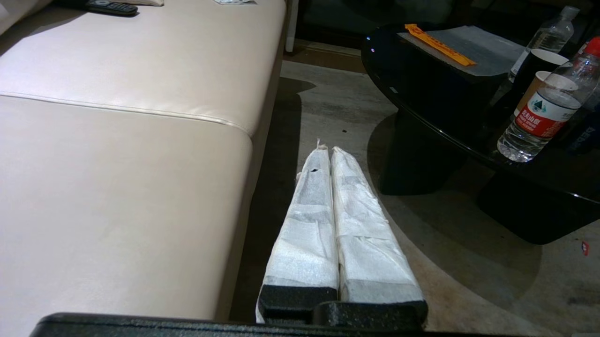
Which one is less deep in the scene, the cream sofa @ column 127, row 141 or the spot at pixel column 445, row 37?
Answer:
The cream sofa @ column 127, row 141
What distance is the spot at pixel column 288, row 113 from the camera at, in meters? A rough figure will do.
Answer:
1.33 m
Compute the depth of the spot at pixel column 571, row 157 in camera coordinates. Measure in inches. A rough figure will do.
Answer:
24 in
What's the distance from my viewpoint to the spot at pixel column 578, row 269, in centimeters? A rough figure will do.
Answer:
95 cm
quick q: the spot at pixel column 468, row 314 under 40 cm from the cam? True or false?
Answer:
False
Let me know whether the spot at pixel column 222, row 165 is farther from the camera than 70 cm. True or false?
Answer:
False
